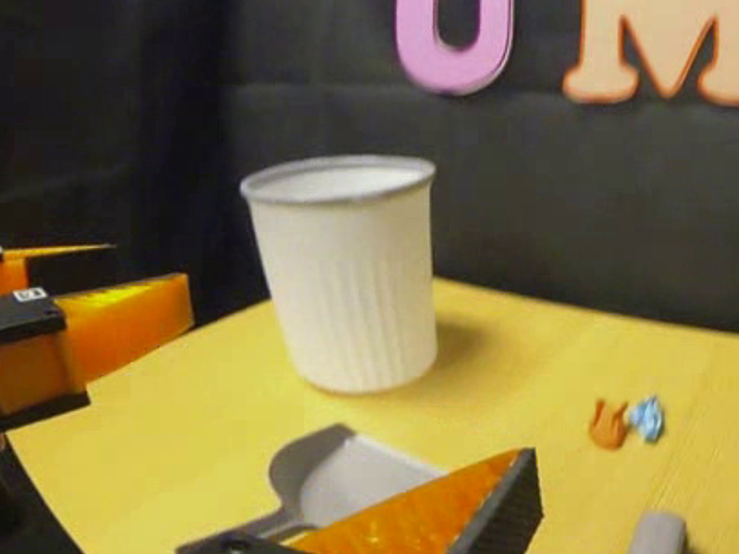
In terms of depth, which comes first from the camera: point [723, 286] or point [406, 534]?
Answer:
point [406, 534]
20 inches — is point [712, 308] closer than that to the camera? Write 1 for yes and 0 for no.
Answer:
0
Work out how far point [305, 334] is from point [712, 308]. Give it in inches. A rough figure will do.
Answer:
21 inches
Depth of point [305, 334] from the viewer? Give it in inches. A rough figure will do.
Answer:
26 inches
Estimate the distance between the camera and point [564, 53]. Give it in inches. A rough figure will do.
Answer:
27 inches
